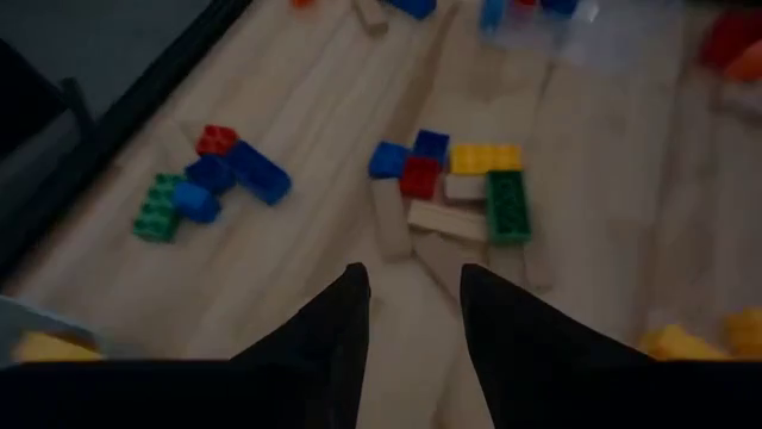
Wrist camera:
Q1. If columns are counted from the image's left edge, is the square blue brick at (389, 155)'s column number minus the green brick at (506, 197)'s positive or negative?
A1. negative

Q2. To bring the green brick at (506, 197) toward the square blue brick at (389, 155), should the gripper drag it leftward in the image?
A2. yes

